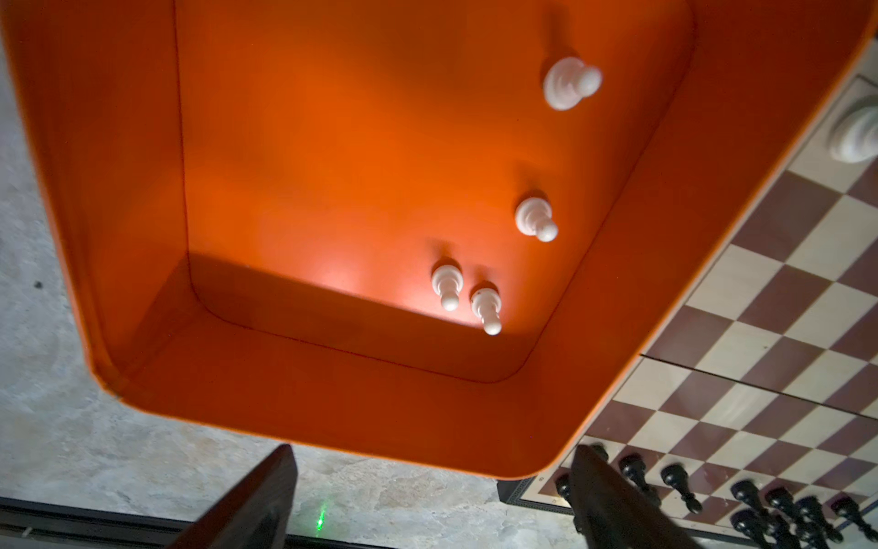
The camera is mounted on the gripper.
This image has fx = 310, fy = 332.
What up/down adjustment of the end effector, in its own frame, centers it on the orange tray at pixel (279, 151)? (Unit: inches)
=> Up 3.0in.
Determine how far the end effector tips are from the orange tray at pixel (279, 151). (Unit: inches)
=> About 4.9in.
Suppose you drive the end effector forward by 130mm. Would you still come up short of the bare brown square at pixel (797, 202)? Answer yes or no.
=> No.
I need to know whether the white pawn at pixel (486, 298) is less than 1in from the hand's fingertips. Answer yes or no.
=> No.
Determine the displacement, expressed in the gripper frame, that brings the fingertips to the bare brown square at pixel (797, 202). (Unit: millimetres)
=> Right 153mm, up 58mm, forward 65mm.
